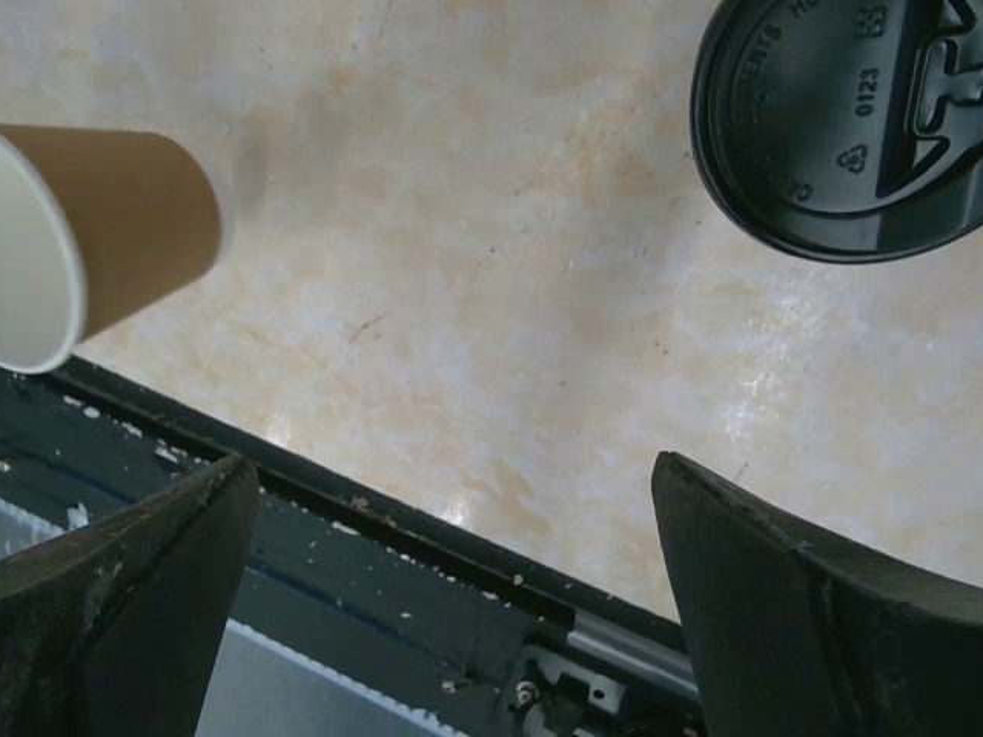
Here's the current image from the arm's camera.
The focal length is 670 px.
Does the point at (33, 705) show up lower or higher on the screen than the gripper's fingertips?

Lower

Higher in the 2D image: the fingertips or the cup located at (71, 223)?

The cup located at (71, 223)

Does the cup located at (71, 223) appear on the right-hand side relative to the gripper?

No

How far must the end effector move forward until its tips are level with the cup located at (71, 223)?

About 89 mm

